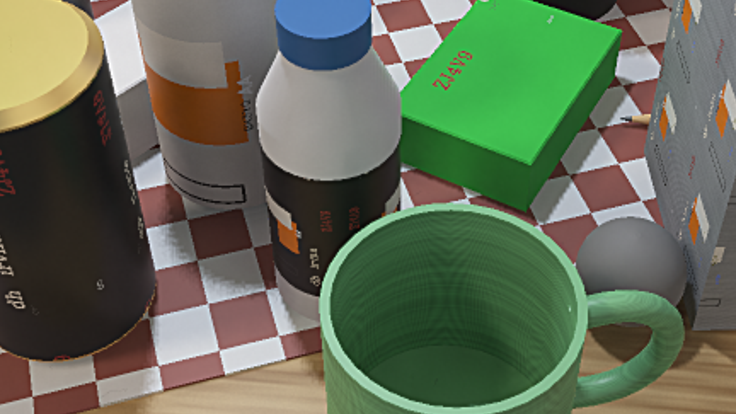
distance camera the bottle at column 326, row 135 About 37.6 centimetres from the camera.
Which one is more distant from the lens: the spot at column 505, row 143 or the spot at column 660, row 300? The spot at column 505, row 143 is further.
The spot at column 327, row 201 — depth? The depth is 39.5 centimetres.
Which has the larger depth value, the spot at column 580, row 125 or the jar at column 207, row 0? I'd go with the spot at column 580, row 125.
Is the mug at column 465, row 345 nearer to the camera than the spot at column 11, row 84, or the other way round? Looks like the spot at column 11, row 84.
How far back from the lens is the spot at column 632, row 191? Roughly 48.7 centimetres.
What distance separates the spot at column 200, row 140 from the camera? It's 44.9 centimetres away.
